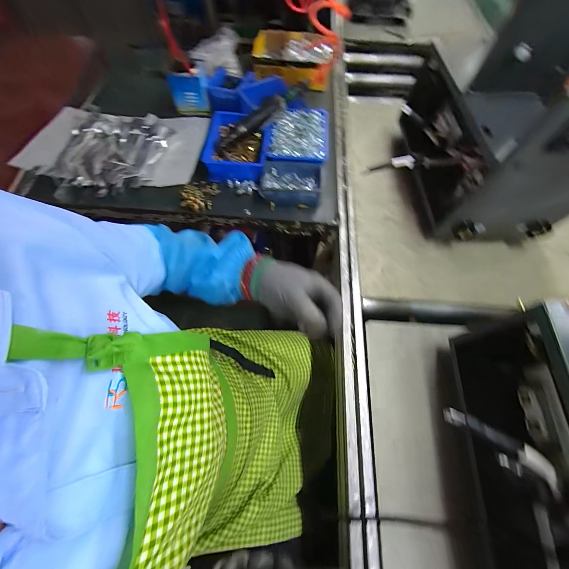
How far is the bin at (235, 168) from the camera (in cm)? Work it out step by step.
Edge pixels: (232, 112), (232, 180)
Physical size ≈ 18.0 cm
Apparent size = 180 - 112 = 68 px
Focal length ≈ 250 px
Distance = focal length · physical size / apparent size = 250 · 18.0 / 68 = 66.2 cm
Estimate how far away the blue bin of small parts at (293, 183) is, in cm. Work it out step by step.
Edge pixels: (258, 183), (321, 183)
Physical size ≈ 15.3 cm
Apparent size = 321 - 258 = 63 px
Distance = focal length · physical size / apparent size = 250 · 15.3 / 63 = 60.7 cm
